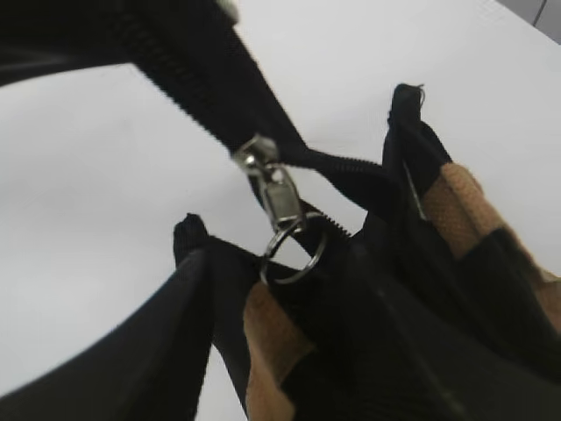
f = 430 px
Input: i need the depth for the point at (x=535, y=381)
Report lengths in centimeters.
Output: Approximately 6.4cm.
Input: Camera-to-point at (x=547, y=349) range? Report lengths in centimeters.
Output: Approximately 10.4cm.
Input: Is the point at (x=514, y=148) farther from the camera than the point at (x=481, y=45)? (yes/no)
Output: No.
